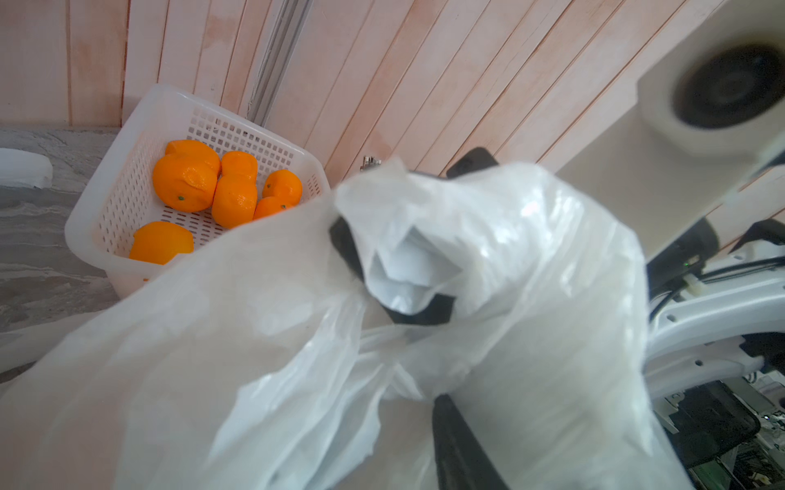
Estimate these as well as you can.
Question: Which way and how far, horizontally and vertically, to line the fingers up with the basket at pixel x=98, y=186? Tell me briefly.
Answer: The move is 10.0 inches left and 1.0 inches up.

